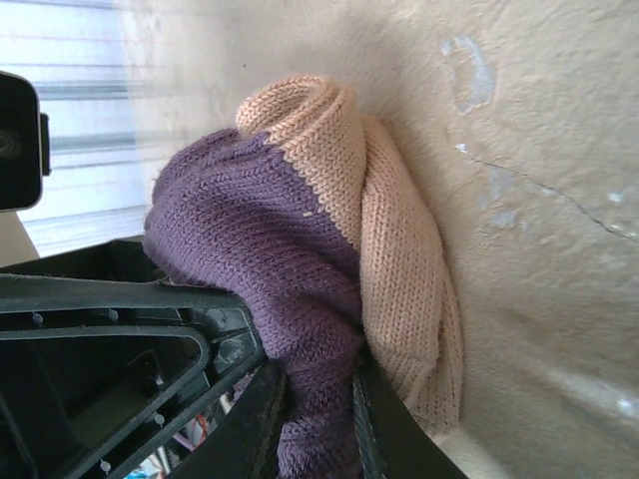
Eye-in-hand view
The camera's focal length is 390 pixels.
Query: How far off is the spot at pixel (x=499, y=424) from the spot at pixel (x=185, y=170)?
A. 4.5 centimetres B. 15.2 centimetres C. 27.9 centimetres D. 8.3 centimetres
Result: D. 8.3 centimetres
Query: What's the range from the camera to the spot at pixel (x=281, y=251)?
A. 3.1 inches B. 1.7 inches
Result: A. 3.1 inches
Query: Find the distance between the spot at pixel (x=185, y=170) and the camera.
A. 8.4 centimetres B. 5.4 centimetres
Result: A. 8.4 centimetres
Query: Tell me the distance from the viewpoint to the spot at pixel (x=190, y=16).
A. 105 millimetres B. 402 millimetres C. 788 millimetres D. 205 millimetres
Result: D. 205 millimetres
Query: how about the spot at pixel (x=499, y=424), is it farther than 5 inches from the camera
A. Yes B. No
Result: B. No
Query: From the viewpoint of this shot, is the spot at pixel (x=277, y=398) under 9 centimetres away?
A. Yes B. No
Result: A. Yes
